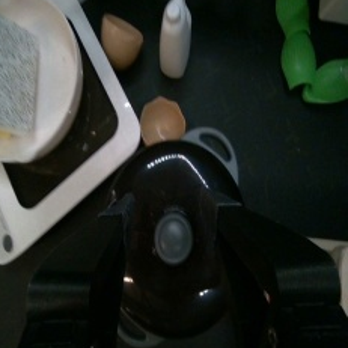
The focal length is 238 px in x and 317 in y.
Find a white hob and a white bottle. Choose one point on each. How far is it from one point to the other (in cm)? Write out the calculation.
White hob: pixel (56, 160), depth ≈ 23.8 cm
White bottle: pixel (178, 30), depth ≈ 21.4 cm
Offset across the image ≈ 14.9 cm
Depth offset = 23.8 − 21.4 = 2.4 cm
Total distance = √(offset across the image² + depth offset²) = √(14.9² + 2.4²) = 15.1 cm
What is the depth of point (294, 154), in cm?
25.5
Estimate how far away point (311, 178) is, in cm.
25.1
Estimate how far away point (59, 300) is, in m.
0.070
